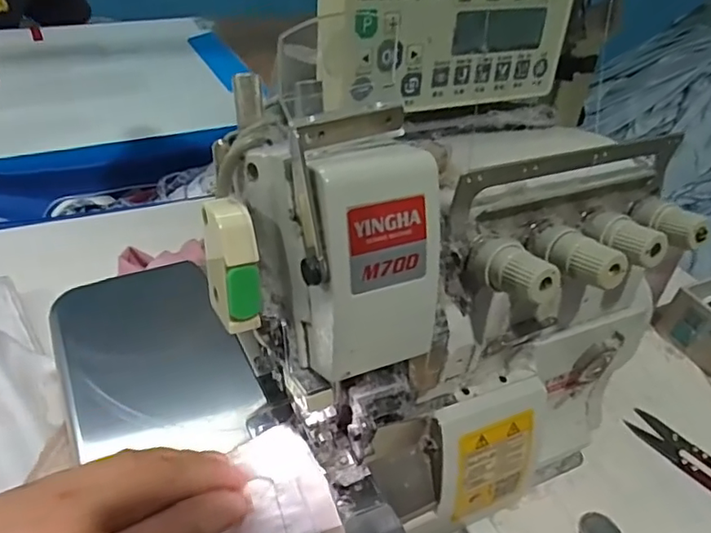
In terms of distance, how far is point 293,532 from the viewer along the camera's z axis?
0.229 m

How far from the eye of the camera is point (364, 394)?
267 mm

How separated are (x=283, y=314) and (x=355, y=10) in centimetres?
14.1

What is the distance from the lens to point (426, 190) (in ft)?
0.694

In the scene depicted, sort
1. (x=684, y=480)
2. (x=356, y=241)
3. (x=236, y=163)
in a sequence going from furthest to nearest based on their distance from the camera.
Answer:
(x=684, y=480), (x=236, y=163), (x=356, y=241)

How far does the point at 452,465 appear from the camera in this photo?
0.973ft

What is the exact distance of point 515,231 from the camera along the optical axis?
26.7cm

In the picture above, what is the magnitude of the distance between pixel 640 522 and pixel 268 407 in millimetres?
268

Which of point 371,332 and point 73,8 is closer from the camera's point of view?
point 371,332

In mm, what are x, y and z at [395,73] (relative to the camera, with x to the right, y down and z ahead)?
(19, -96, 292)

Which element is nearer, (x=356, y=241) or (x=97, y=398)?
(x=356, y=241)

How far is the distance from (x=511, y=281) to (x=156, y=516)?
16.0 centimetres

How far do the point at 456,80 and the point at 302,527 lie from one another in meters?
0.235

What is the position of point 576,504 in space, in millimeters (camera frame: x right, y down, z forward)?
(147, 160, 385)

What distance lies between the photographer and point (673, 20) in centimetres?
208.2

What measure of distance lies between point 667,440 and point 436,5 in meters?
0.355

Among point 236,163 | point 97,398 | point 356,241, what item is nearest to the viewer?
point 356,241

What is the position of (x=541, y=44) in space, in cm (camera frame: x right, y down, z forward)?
(10.2, -12.3, 33.1)

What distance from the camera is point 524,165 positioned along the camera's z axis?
252 millimetres

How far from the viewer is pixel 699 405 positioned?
46.1 centimetres

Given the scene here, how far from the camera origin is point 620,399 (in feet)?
1.518

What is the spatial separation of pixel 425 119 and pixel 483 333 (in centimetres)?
12.1
